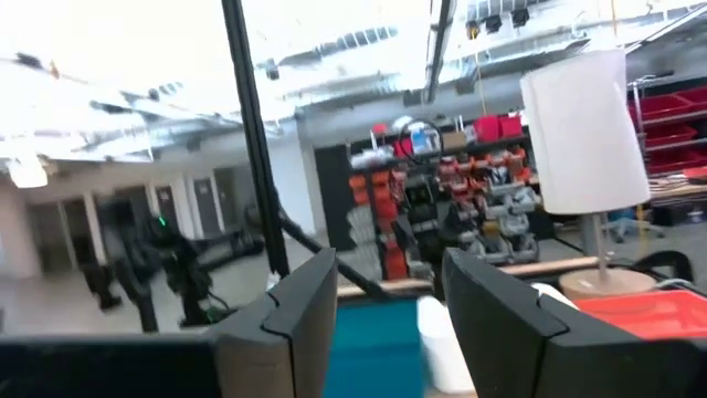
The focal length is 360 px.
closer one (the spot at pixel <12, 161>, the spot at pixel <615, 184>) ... the spot at pixel <615, 184>
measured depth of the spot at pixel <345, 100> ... 4314 millimetres
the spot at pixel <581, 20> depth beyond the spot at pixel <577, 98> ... 3155 millimetres
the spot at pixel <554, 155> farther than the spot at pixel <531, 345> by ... 531 millimetres
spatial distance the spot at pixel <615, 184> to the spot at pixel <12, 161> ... 5514 millimetres
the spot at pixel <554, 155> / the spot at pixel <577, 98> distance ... 93 millimetres
